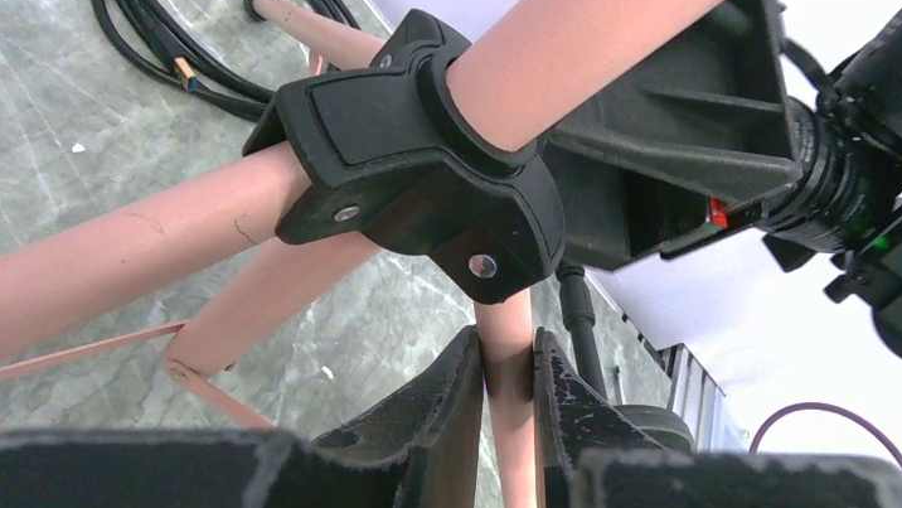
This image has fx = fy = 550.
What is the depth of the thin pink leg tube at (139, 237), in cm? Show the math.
True size ~ 1.3 cm
Edge pixels: (126, 207), (161, 286)
Size in the image = sqrt((161 - 126)**2 + (286 - 207)**2) = 86 px
Distance = focal length * true size / size in the image = 550 * 1.3 / 86 = 8.3 cm
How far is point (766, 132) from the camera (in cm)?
16.9
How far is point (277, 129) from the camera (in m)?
0.082
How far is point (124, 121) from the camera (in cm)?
26.4
